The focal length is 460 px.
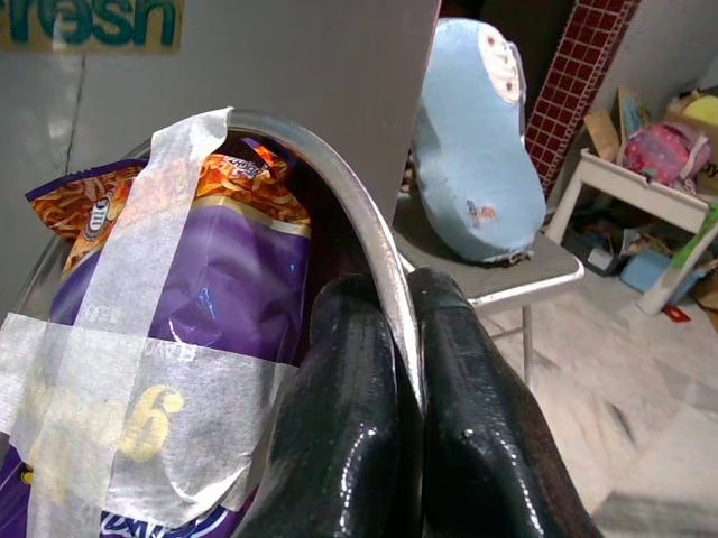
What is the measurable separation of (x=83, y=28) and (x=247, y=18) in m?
0.098

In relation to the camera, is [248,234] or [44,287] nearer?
[248,234]

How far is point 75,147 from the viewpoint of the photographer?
0.275m

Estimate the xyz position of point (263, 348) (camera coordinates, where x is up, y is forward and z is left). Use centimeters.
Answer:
(-2.0, 10.9, 2.3)

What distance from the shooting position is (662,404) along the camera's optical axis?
1.215 meters

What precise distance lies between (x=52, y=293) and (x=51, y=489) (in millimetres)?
81

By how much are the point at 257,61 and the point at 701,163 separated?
61.06 inches

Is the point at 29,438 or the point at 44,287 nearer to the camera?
the point at 29,438

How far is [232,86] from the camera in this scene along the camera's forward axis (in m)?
0.316

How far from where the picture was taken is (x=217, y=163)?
121 mm

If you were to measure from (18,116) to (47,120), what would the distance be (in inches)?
0.52

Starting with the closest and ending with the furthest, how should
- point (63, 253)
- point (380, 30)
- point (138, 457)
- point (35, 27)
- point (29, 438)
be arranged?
point (138, 457), point (29, 438), point (63, 253), point (35, 27), point (380, 30)

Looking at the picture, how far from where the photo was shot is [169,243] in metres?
0.116

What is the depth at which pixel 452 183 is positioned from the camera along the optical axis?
826mm

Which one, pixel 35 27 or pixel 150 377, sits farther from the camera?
pixel 35 27

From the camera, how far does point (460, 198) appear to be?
2.709 feet

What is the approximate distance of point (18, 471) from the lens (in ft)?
0.405

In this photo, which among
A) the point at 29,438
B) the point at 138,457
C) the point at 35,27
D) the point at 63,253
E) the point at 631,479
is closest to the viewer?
the point at 138,457

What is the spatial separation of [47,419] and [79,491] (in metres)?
0.024

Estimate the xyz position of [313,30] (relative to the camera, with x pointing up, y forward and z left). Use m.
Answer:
(0.173, 0.334, 0.034)

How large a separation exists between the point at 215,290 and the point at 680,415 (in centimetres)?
145.1

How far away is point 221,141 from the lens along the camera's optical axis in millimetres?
127

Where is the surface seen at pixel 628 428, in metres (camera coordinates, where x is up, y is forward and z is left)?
(-0.410, 1.130, -0.674)
